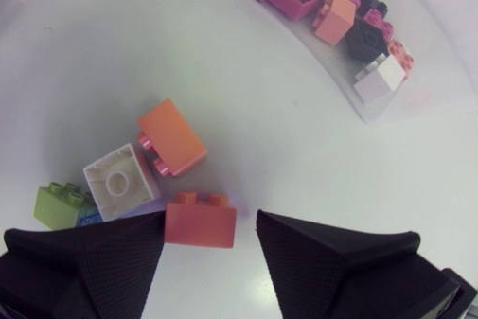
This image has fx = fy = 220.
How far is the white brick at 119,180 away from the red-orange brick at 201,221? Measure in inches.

1.9 in

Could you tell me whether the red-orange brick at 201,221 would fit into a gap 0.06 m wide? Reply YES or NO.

YES

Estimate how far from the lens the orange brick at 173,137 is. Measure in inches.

3.8 in

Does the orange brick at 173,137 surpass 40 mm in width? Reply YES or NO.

NO

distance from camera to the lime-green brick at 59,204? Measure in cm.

8.9 cm

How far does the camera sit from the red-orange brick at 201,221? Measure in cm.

9.3 cm

